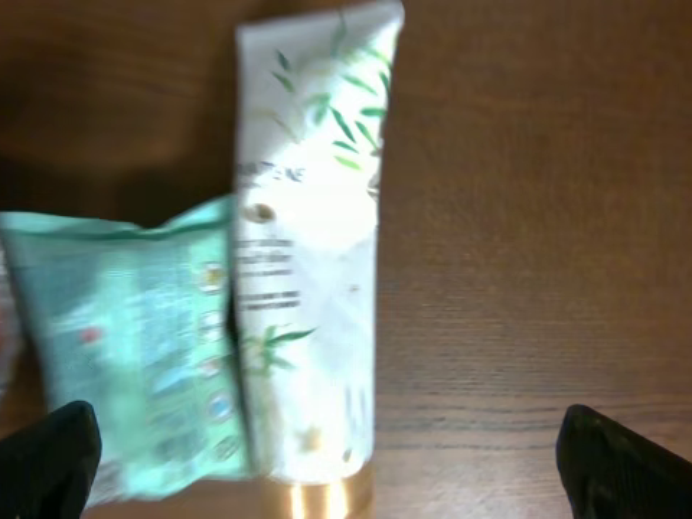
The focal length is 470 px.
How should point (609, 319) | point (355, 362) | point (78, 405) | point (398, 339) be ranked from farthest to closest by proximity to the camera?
point (609, 319) > point (398, 339) > point (355, 362) > point (78, 405)

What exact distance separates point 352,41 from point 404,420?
17.5 centimetres

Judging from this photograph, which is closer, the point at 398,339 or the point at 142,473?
the point at 142,473

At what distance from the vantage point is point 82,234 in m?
0.165

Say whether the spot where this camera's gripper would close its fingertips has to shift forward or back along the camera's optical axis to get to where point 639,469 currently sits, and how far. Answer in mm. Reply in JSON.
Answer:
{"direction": "back", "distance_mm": 22}

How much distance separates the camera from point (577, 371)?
0.843ft

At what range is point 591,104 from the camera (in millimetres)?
254

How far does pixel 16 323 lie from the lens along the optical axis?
0.192 m

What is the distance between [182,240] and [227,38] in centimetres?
10.0

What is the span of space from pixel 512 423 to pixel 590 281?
87 mm

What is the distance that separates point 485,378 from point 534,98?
147mm

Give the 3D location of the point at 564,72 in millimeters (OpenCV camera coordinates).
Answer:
(115, -98, 249)

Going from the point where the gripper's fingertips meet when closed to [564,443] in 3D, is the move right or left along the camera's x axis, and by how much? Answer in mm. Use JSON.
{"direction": "right", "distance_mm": 48}

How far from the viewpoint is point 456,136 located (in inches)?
9.29

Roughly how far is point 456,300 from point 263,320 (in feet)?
0.355

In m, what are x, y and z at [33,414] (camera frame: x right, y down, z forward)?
(-0.135, 0.067, 0.195)

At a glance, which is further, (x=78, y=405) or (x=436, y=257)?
(x=436, y=257)

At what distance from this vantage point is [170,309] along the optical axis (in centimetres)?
17.1

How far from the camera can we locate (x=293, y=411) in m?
0.173

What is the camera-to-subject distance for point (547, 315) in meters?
0.251

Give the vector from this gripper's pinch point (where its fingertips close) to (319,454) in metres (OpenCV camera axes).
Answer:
(-0.006, 0.039, 0.080)

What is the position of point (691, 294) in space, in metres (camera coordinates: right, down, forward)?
(0.197, 0.020, 0.273)

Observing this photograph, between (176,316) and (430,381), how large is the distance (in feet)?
0.427

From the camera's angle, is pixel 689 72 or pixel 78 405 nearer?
pixel 78 405

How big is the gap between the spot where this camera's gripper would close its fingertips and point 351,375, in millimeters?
92

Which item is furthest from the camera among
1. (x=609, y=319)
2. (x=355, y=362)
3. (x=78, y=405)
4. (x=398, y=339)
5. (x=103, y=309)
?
(x=609, y=319)

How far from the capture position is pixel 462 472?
24.3cm
